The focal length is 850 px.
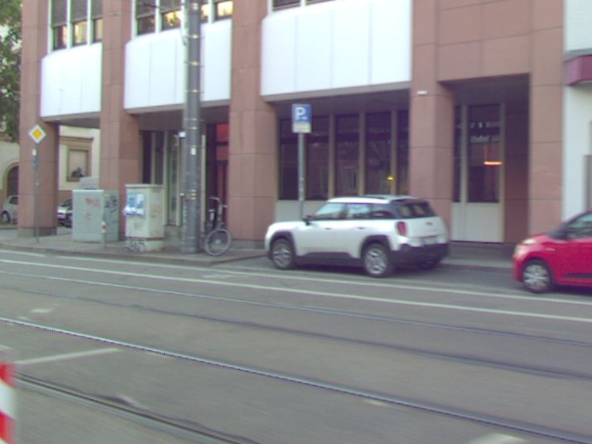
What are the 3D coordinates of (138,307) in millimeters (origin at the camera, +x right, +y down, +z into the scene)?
(-2046, 1102, 11807)

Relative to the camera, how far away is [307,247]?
17.3m

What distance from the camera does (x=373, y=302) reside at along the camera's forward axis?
12.7 m

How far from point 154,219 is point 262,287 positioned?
763 centimetres

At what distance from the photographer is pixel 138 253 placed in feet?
72.5

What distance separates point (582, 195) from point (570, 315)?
5020 mm

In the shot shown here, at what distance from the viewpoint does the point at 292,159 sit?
1152 inches

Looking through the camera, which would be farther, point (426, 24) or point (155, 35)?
point (155, 35)

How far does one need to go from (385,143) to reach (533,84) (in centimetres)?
726

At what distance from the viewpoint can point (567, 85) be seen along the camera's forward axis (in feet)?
51.1

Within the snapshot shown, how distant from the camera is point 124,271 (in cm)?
1873

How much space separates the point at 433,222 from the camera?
16.3m

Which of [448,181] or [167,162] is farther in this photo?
[167,162]

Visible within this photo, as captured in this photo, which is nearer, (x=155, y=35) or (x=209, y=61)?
(x=209, y=61)

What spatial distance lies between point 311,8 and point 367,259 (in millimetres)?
7533

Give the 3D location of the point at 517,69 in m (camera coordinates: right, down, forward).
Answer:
(4.39, -2.93, 16.37)

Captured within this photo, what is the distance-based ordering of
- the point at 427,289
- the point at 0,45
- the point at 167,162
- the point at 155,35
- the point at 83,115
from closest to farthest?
the point at 427,289 < the point at 155,35 < the point at 83,115 < the point at 167,162 < the point at 0,45

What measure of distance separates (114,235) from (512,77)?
13.7 m

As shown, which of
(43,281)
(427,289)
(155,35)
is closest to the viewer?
(427,289)

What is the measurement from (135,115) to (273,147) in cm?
567

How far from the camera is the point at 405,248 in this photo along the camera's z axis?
51.6 feet

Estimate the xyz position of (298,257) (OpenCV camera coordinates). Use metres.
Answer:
(0.10, 0.70, 17.52)

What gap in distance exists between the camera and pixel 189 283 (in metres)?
15.7
